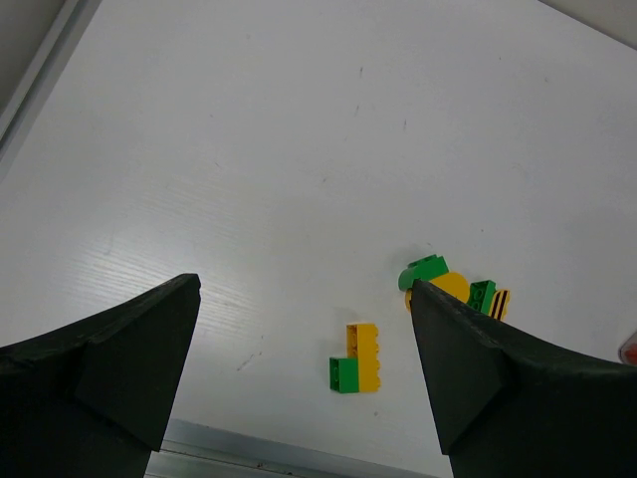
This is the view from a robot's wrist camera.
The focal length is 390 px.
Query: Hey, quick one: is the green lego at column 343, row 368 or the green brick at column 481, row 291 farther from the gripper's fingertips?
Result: The green brick
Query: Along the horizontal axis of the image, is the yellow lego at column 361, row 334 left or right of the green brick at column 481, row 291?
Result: Left
